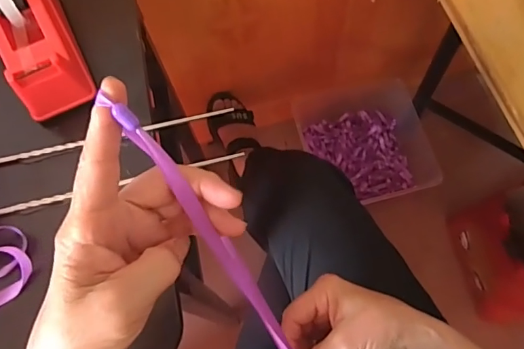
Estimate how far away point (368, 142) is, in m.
1.089
